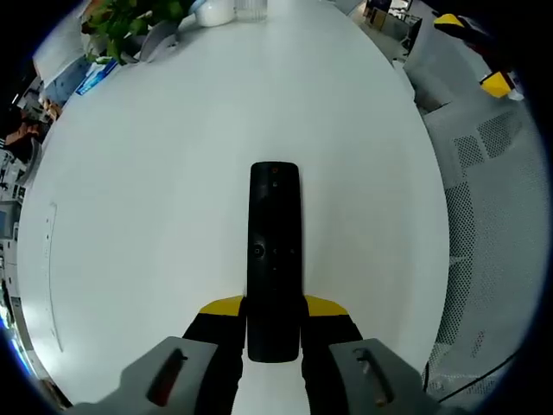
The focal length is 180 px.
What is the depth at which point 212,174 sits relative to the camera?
0.481 feet

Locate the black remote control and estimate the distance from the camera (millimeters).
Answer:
[275, 251], 116 millimeters

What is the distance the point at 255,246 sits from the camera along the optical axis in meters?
0.117

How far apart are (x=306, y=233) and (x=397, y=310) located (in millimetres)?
115

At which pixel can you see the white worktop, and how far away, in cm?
(155,190), 14.2 cm

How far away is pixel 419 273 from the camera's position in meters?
0.129

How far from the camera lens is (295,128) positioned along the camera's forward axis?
0.161 metres

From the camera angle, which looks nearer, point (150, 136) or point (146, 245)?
point (146, 245)

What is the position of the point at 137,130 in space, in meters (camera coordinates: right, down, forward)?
(-0.171, -0.104, 0.161)

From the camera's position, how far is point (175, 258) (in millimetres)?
128

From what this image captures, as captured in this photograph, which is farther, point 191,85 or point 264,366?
point 191,85

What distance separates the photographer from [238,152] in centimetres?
15.2

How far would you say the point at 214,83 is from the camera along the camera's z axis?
0.179 meters

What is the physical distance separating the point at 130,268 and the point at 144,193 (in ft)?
0.238

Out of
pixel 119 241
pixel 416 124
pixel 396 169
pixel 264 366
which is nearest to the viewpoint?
pixel 264 366

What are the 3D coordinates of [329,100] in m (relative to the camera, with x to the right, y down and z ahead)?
(0.063, -0.130, 0.174)

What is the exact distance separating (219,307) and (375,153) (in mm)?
187

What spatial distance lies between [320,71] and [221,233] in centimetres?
24.5

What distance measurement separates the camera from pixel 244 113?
0.539 ft
